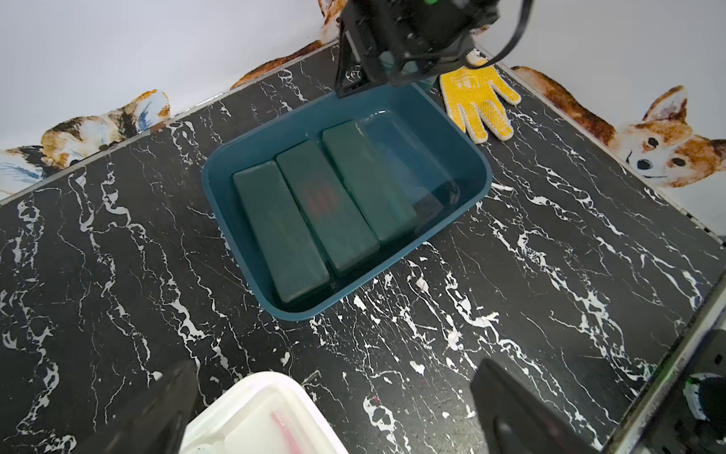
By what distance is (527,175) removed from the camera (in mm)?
506

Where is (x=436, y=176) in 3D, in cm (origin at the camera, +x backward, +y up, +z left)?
(-46.8, 7.7, -11.4)

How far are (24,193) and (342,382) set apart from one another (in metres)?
0.548

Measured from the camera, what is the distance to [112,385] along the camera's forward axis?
1.042 ft

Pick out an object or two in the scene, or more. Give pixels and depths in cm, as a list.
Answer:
- blue storage box [383,265]: 33.8 cm
- yellow glove [479,97]: 55.1 cm
- white storage box [264,383]: 28.4 cm

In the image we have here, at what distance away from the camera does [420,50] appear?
0.227 metres

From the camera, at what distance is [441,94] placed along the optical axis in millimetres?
551

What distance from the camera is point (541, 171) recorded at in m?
0.512

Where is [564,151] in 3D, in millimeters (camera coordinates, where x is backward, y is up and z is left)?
(-536, 127, -353)

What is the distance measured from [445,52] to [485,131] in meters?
0.322

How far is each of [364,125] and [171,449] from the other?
0.473m

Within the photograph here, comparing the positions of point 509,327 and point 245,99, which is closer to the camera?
point 509,327

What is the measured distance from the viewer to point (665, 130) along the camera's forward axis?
1.756ft

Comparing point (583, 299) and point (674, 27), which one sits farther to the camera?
point (674, 27)

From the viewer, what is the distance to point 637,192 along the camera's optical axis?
1.700 ft

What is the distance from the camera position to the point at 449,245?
44.0cm

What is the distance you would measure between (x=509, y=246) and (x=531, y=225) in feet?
0.178

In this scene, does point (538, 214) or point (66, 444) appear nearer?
point (66, 444)
